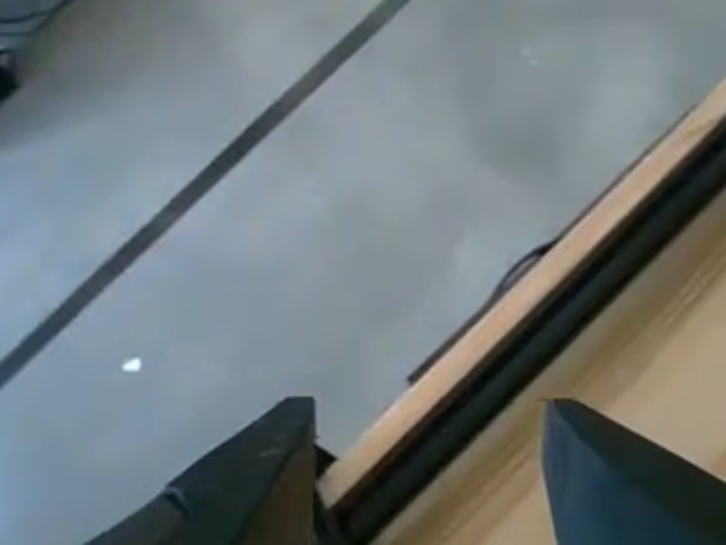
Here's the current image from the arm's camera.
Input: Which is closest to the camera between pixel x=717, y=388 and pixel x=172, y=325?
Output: Pixel x=717, y=388.
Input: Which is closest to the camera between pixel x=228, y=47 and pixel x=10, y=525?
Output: Pixel x=10, y=525.
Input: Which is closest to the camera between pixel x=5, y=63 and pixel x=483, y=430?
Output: Pixel x=483, y=430.
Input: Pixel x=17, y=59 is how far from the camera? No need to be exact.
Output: 2.7 m.
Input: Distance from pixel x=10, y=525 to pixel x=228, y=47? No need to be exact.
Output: 1.4 m.
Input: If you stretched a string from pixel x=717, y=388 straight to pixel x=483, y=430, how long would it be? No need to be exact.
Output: 0.1 m.
